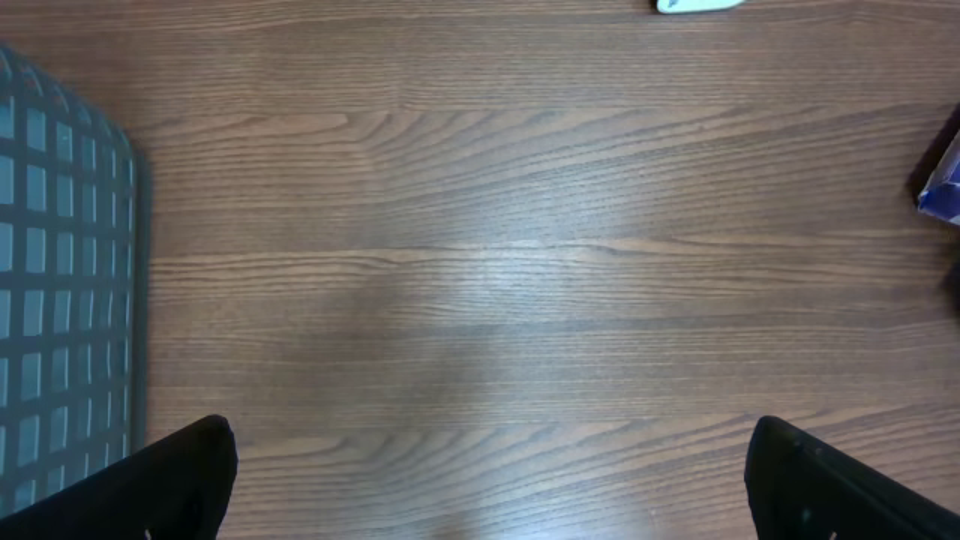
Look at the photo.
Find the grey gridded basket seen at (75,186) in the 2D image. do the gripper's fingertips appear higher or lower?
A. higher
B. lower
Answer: B. lower
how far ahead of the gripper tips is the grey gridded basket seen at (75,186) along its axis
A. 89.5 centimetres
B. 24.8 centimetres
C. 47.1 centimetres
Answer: B. 24.8 centimetres
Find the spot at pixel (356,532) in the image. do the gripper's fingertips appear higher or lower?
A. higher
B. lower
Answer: A. higher
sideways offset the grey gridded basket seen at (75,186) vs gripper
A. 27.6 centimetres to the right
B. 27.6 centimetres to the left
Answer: B. 27.6 centimetres to the left
